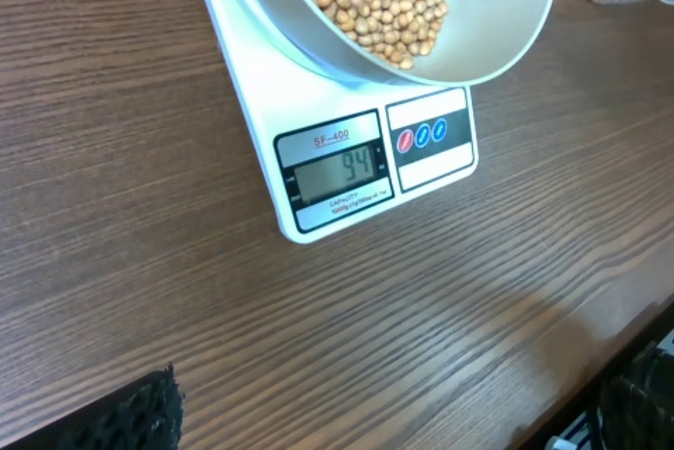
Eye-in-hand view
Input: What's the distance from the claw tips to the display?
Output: 18 centimeters
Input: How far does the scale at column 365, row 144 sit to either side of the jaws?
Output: 2 centimeters to the left
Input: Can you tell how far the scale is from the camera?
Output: 27 centimeters
